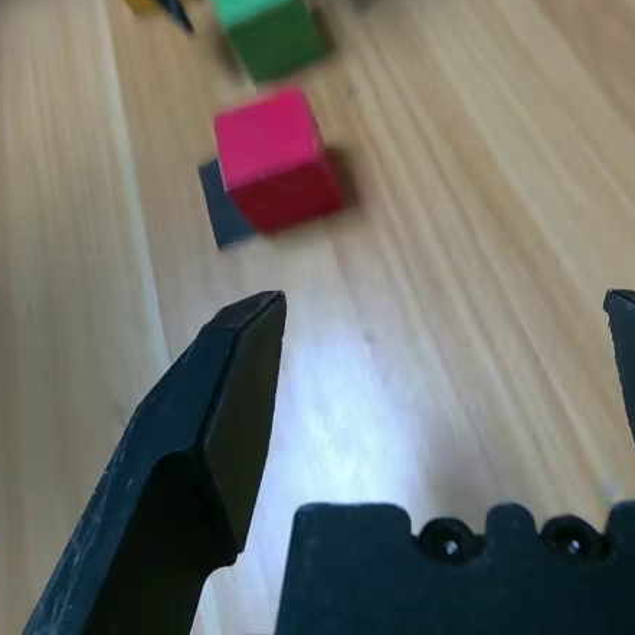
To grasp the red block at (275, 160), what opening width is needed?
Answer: Around 4.0 cm
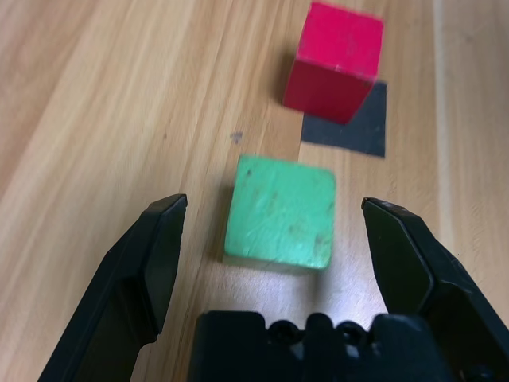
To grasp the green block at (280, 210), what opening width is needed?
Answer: Around 4.2 cm
